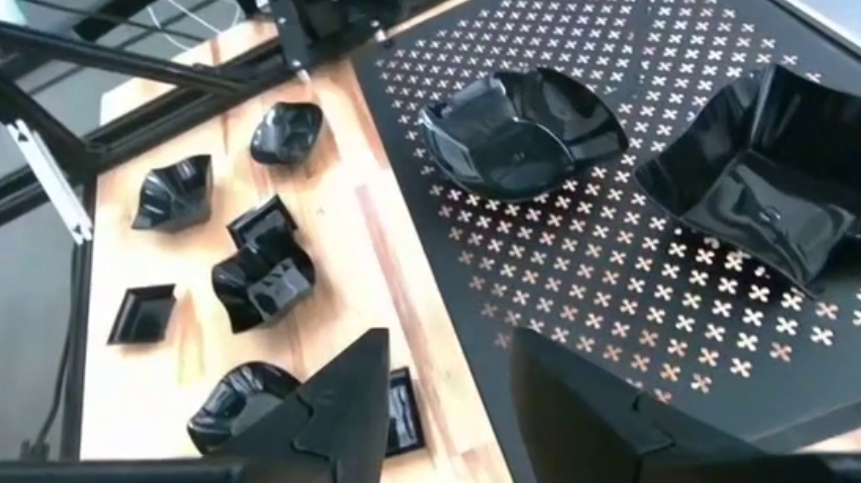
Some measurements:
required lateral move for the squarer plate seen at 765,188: Right.
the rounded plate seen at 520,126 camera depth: 252 millimetres.
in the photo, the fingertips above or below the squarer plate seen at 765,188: Below.
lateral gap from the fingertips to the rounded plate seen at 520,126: 44 millimetres right.
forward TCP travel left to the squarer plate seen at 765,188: 126 millimetres.
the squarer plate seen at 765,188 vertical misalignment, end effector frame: 7 millimetres up.
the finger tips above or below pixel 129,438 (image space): Above.
